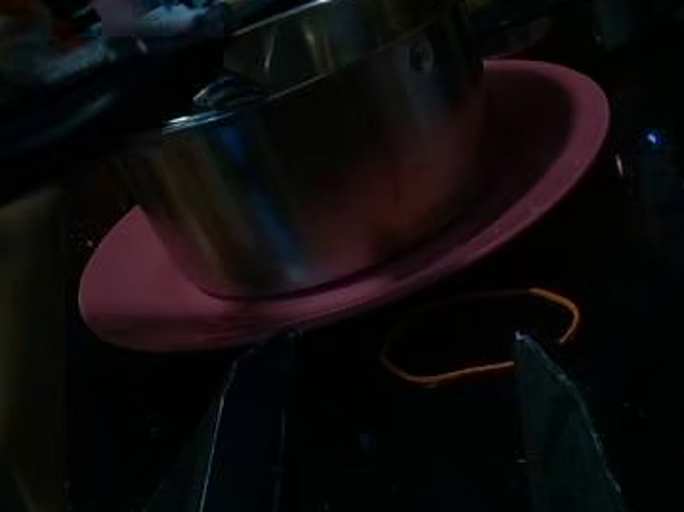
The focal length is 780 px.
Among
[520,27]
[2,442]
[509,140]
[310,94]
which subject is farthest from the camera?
[2,442]

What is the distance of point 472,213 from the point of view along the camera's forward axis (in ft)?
0.876

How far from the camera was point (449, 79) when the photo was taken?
25.2 cm

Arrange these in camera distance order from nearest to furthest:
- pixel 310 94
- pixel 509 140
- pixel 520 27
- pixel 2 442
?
pixel 310 94 → pixel 509 140 → pixel 520 27 → pixel 2 442

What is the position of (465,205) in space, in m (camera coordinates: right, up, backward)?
(0.042, 0.017, -0.269)

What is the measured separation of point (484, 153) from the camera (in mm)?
278

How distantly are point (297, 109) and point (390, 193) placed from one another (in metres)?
0.042

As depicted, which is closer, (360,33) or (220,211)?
(220,211)

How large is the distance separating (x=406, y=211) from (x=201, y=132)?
7.1 cm

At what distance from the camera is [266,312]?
0.254 metres

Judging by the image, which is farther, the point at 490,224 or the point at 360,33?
the point at 360,33

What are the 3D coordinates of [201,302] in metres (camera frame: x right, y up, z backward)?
(-0.050, -0.017, -0.276)

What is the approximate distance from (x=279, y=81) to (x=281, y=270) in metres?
0.123

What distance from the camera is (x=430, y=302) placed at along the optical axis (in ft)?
0.800

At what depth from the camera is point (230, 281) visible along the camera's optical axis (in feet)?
0.873

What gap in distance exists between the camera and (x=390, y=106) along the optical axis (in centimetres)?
24.0

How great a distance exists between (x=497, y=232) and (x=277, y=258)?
0.071 metres

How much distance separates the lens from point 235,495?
0.238 ft

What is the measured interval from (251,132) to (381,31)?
12.9 cm

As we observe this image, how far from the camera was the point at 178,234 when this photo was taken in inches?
10.32

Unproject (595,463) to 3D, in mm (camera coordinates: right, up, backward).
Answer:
(26, -21, -80)

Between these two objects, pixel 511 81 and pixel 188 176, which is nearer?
pixel 188 176
